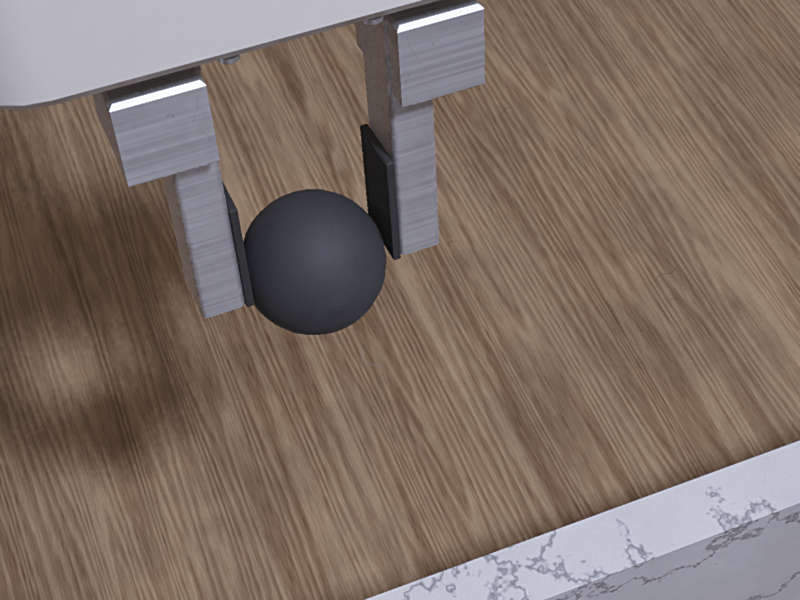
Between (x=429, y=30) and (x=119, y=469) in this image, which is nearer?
(x=429, y=30)

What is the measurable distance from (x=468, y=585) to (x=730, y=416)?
11.28 inches

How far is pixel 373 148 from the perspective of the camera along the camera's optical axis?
0.35 m

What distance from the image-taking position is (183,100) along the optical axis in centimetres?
29.8

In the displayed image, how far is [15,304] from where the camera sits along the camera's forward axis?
0.69 m

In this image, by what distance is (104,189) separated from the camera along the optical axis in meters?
0.73

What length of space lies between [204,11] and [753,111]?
566mm

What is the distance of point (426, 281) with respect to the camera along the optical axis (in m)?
0.70

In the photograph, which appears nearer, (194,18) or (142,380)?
(194,18)

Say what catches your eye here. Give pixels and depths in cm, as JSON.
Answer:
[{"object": "ball", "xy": [314, 261], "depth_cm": 34.6}]

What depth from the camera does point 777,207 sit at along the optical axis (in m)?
0.74

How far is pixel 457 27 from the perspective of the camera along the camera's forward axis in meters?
0.32

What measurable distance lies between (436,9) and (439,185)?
43.1 cm

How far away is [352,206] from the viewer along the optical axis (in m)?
0.36

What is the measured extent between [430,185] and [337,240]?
0.03 meters

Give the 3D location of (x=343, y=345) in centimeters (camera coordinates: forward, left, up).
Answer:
(68.0, 2.9, -2.3)

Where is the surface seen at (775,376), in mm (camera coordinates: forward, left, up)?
(677, -189, -39)

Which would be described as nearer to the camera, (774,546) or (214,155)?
(214,155)
